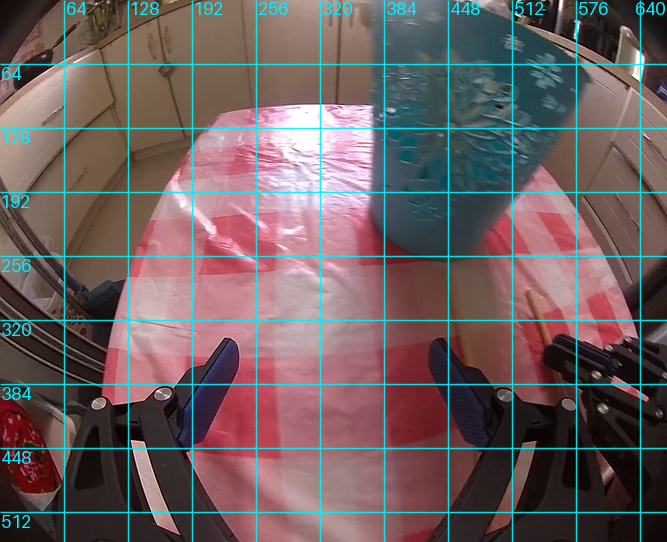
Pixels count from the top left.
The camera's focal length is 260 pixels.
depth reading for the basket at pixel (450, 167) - 10.8 centimetres
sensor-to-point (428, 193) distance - 12.9 centimetres
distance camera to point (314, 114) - 30.0 centimetres
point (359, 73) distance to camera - 80.9 centimetres
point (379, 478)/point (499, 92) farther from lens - point (379, 478)
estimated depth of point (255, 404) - 11.6 centimetres
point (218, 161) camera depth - 23.1 centimetres
